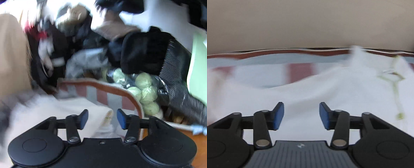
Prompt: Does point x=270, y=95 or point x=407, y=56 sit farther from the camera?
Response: Point x=407, y=56.

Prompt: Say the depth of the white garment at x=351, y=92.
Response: 31.3 cm.

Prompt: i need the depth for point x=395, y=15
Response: 30.5 cm.

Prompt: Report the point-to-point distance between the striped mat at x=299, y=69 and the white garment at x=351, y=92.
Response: 14.8 cm.

